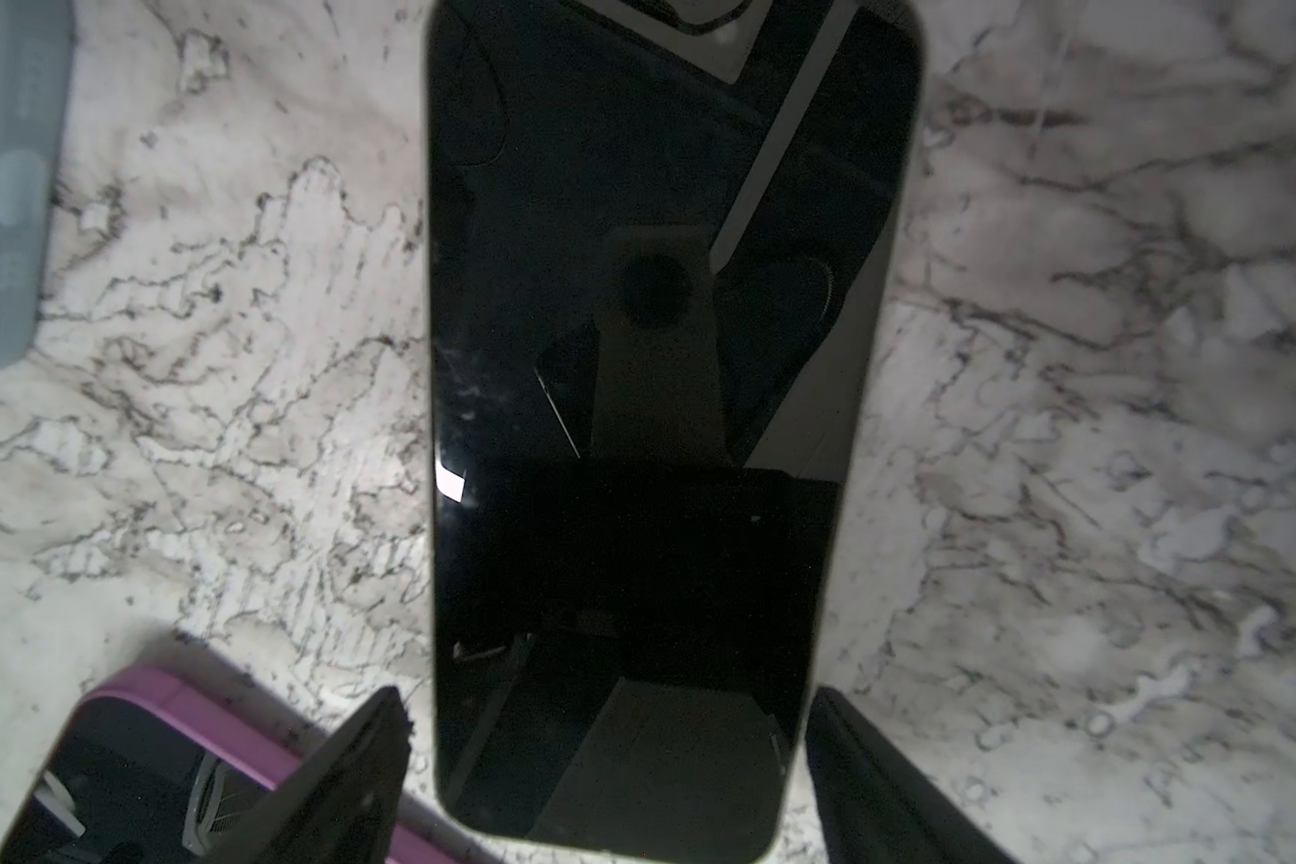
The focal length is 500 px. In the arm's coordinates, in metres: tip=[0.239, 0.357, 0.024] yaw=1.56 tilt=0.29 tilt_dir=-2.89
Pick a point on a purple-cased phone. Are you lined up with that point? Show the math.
Purple-cased phone: at (143, 685)
Where the gripper would land: (607, 693)
Error right in the image ≈ -0.094 m
Error up in the image ≈ 0.001 m
Image right, in the arm's axes = (cos(yaw), sin(yaw)) = (cos(1.56), sin(1.56)) = (0.011, 1.000)
Image up, in the arm's axes = (-sin(yaw), cos(yaw)) = (-1.000, 0.011)
Move = error right × image right + error up × image up = -0.094 × (0.011, 1.000) + 0.001 × (-1.000, 0.011) = (-0.002, -0.094) m
Goal = tip + move = (0.239, 0.357) + (-0.002, -0.094) = (0.237, 0.263) m
Distance to move = √((-0.002)² + (-0.094)²) = 0.094 m
Lined up (within 0.02 m)? 0.094 ≥ 0.02, so no
